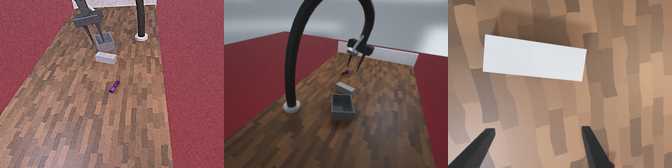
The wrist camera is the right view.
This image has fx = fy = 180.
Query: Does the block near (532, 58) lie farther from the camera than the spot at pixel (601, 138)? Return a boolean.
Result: false
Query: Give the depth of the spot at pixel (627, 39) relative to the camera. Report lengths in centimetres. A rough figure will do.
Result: 29 cm
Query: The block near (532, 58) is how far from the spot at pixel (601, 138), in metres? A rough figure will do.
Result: 0.19 m
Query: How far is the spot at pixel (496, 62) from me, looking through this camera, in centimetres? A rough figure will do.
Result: 21 cm
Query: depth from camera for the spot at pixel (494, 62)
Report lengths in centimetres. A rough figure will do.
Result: 21 cm
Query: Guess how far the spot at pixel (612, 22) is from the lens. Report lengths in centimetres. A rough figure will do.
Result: 28 cm
